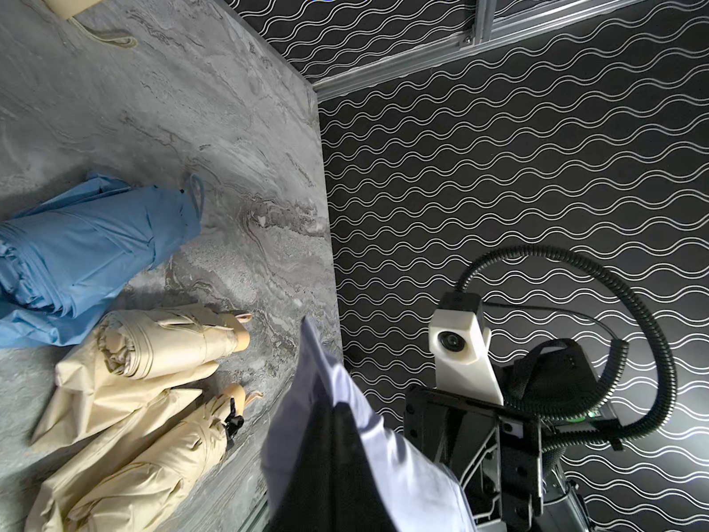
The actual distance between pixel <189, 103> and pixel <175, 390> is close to 33 cm.
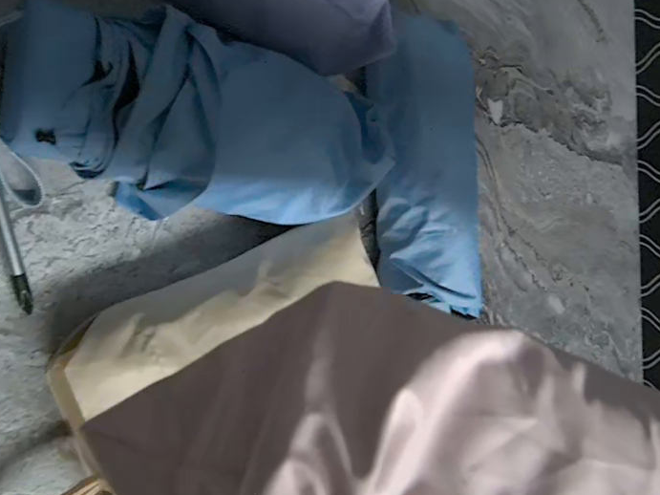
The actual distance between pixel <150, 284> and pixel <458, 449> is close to 21 cm.
